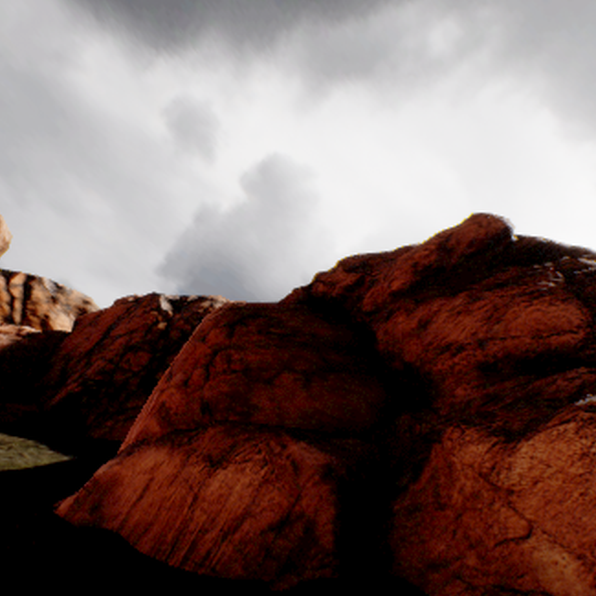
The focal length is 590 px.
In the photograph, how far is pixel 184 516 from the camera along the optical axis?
402 inches

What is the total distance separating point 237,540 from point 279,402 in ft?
9.91

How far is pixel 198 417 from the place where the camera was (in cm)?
1229

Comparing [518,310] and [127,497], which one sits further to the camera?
[127,497]

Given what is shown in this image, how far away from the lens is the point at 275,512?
967 cm

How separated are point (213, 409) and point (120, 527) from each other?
2.99 m

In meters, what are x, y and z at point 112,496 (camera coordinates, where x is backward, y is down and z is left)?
(-11.43, 4.08, 3.82)

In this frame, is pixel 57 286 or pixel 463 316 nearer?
pixel 463 316

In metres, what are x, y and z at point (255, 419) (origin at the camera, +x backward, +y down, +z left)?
(-11.85, 2.47, 0.91)

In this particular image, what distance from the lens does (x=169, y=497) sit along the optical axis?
10.5 metres

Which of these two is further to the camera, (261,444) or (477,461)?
(261,444)

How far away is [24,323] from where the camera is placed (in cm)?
5548

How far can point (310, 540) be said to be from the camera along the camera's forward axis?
939cm

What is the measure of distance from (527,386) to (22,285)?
60053mm

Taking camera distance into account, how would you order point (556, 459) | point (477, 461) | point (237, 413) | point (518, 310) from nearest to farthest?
point (556, 459) < point (477, 461) < point (518, 310) < point (237, 413)

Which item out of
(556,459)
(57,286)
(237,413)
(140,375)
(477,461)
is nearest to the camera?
(556,459)

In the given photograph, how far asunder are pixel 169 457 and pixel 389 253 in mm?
7127

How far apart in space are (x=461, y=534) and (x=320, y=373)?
4688 millimetres

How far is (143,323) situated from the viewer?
32458mm

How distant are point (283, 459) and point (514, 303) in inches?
179

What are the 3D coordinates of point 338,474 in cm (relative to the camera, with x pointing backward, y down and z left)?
(-986, 292, -60)

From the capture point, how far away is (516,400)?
9.13 metres

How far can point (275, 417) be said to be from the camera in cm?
1183
